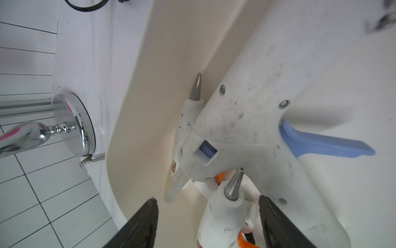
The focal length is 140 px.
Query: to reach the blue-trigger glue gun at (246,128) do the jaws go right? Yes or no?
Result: yes
